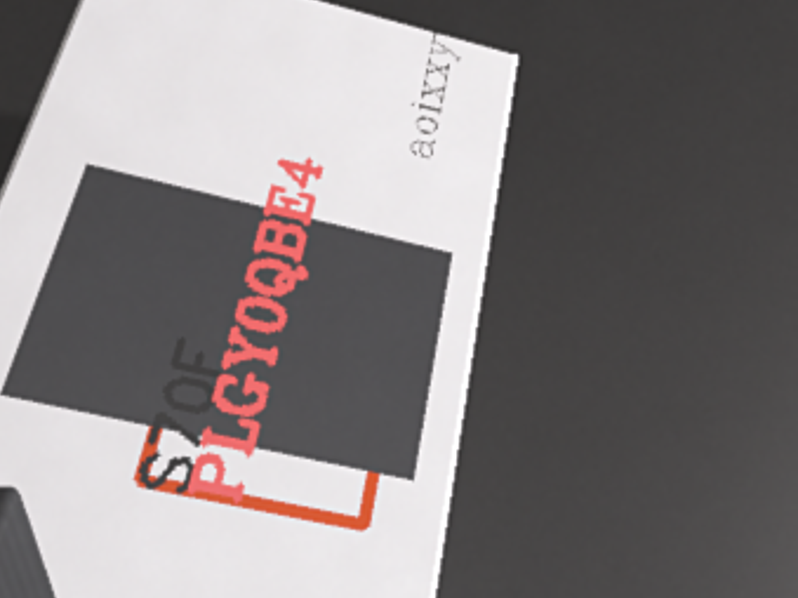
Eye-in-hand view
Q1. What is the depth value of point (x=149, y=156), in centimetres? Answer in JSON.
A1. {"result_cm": 20.5}

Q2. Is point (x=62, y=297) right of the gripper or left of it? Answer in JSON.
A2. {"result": "left"}

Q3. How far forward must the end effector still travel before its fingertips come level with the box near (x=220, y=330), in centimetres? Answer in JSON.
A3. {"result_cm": 6.9}

